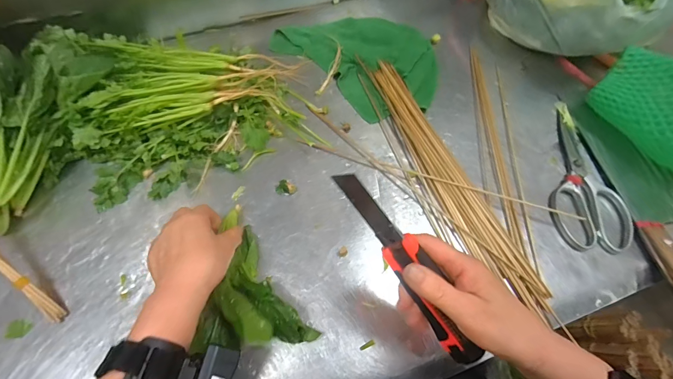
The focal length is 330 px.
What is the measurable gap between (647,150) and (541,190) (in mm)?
160

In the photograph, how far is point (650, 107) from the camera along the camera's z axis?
1.459 ft

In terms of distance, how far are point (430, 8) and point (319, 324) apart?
571mm

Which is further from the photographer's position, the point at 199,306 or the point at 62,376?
the point at 62,376

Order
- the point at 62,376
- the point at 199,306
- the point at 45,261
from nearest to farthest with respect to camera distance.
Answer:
the point at 199,306
the point at 62,376
the point at 45,261

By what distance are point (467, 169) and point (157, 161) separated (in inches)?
16.94

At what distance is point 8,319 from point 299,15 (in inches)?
22.57

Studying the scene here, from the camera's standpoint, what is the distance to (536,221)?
1.417 ft

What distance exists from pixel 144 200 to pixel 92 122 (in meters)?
0.12

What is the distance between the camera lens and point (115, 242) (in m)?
0.41

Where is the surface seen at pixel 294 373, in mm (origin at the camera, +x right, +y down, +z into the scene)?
(-44, 193, 346)

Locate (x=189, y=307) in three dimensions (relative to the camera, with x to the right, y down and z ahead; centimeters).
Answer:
(-12.5, 10.0, 28.0)

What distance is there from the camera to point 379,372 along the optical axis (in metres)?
0.35

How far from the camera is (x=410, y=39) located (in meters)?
0.55

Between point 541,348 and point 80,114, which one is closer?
point 541,348

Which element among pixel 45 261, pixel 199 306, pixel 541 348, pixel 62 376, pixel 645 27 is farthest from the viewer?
pixel 645 27

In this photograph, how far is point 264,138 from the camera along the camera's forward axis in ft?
1.54

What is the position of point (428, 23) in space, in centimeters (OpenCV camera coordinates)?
(16.6, -29.9, 59.4)

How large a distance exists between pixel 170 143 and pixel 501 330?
1.406ft

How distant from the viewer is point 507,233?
0.42 metres

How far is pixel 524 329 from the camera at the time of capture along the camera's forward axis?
0.24 metres

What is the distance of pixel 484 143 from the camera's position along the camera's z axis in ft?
1.59

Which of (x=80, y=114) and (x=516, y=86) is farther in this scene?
(x=516, y=86)
